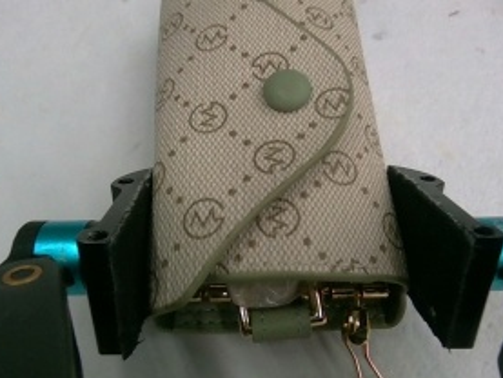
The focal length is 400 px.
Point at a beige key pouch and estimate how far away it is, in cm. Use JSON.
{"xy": [266, 171], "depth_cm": 8.2}
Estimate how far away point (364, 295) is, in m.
0.084
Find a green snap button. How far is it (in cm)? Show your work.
Location: (287, 89)
Edges: (262, 90), (311, 90)
Span in pixels = 311 - 262 = 49 px
Physical span ≈ 1.1 cm
Distance from the camera = focal length * physical span / span in pixels = 400 * 1.1 / 49 = 9.0 cm
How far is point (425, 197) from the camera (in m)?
0.078
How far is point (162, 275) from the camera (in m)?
0.080
